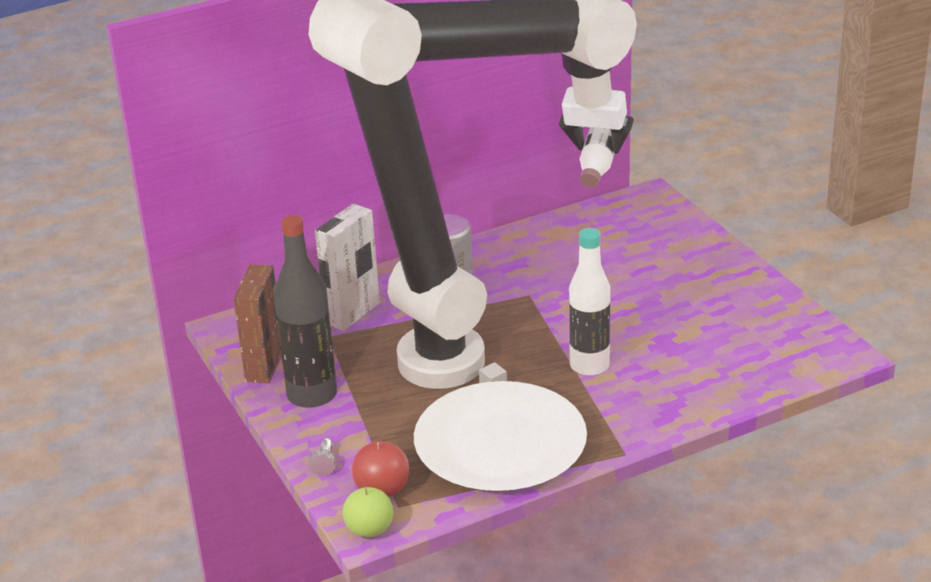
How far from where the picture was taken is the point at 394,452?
2.28 metres

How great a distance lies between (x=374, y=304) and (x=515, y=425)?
1.272 feet

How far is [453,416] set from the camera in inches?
95.88

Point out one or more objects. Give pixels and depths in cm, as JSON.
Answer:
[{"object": "bolt", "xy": [322, 459], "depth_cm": 233.8}, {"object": "plate", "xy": [500, 436], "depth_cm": 240.4}]

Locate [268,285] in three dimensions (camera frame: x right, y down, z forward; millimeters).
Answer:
(-293, -8, 2506)

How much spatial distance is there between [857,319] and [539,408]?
169.4 cm

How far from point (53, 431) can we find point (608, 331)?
5.453 feet

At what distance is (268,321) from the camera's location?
2516 millimetres

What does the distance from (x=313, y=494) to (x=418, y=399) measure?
0.817ft

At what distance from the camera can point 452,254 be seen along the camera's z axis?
2.43 meters

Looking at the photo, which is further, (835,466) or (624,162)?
(835,466)

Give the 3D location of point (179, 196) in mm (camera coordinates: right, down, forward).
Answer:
(-460, -151, 2705)

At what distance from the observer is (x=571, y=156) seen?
3041 millimetres

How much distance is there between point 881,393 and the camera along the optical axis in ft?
12.11

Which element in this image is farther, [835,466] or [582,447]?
[835,466]

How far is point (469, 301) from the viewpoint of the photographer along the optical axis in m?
2.46

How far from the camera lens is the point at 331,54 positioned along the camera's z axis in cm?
217.9

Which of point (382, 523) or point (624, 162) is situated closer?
point (382, 523)
